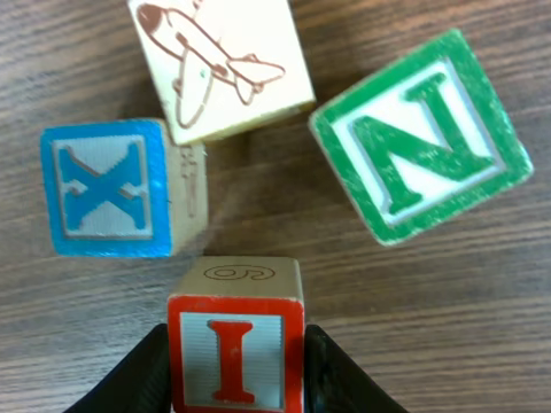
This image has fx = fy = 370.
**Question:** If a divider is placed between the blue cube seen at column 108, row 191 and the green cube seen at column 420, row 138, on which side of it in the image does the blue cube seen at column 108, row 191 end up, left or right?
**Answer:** Left.

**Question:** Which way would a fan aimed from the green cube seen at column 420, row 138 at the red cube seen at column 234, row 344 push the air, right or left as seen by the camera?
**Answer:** Left.

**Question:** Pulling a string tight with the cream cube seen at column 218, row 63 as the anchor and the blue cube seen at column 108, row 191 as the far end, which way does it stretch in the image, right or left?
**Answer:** Left.

